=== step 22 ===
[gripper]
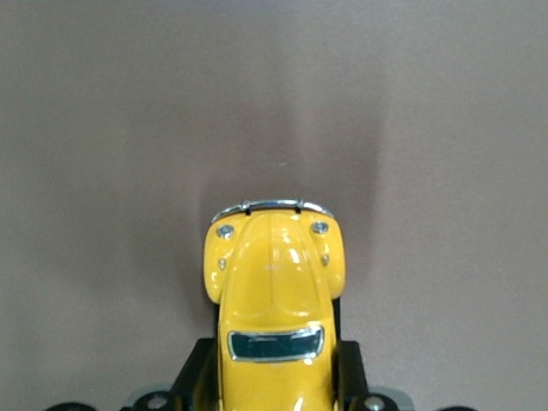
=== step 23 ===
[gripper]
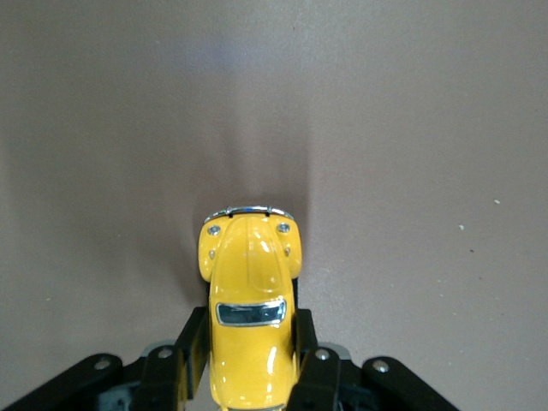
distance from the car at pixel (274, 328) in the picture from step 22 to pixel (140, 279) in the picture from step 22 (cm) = 5.9
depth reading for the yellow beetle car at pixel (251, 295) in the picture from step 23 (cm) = 13.7
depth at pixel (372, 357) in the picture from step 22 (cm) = 17.3
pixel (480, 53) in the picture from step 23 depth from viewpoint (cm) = 15.8
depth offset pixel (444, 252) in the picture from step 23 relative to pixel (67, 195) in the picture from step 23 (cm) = 2.6
